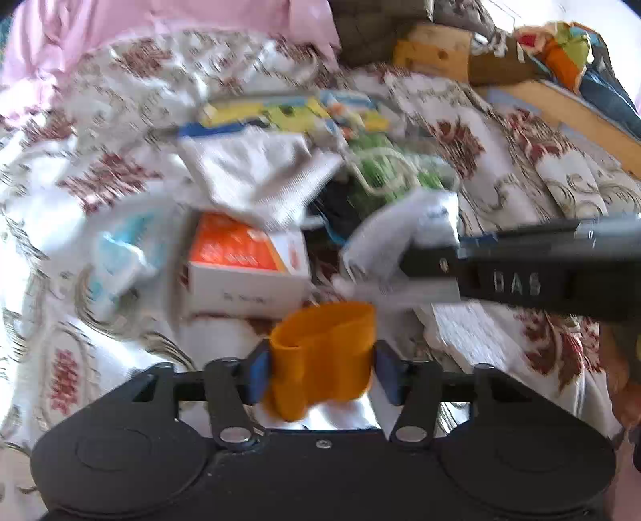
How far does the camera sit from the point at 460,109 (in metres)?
0.419

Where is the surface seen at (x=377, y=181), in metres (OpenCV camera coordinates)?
(0.046, -0.082, 0.249)

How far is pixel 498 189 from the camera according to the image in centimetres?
31.5

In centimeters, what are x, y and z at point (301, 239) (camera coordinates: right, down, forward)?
(-1.7, -2.7, 21.9)

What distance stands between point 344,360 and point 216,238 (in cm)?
12.1

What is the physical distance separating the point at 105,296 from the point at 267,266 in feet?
0.373

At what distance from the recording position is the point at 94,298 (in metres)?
0.162

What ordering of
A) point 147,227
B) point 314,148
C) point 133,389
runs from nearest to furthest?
1. point 133,389
2. point 147,227
3. point 314,148

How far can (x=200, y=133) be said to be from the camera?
0.394 m

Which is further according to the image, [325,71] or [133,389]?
[325,71]

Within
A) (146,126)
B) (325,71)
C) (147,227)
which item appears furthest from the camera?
(325,71)

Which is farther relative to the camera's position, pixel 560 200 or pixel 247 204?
pixel 560 200

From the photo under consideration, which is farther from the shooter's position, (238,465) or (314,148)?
(314,148)

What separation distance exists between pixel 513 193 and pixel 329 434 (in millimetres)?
346

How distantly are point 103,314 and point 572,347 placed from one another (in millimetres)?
345

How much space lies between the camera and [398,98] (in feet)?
1.598

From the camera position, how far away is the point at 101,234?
0.161 metres

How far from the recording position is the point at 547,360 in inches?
6.95

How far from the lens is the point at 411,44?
1.986 feet

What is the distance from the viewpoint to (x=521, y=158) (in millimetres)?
352

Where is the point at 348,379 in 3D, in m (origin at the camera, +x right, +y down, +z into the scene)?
(0.011, 0.046, 0.128)

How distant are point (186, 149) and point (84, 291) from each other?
0.137 m

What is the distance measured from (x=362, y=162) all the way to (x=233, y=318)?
0.168m
